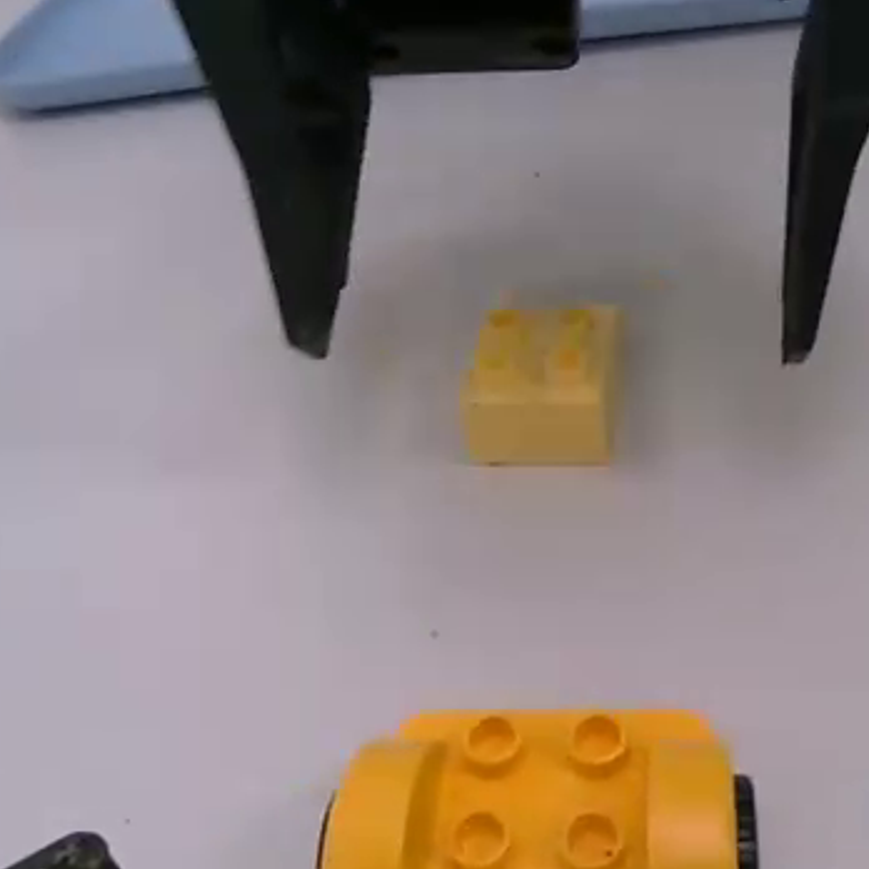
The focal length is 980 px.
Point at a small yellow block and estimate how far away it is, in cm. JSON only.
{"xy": [540, 380], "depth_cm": 21.2}
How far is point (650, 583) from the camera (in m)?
0.197
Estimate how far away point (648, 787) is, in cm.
13.0
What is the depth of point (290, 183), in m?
0.180
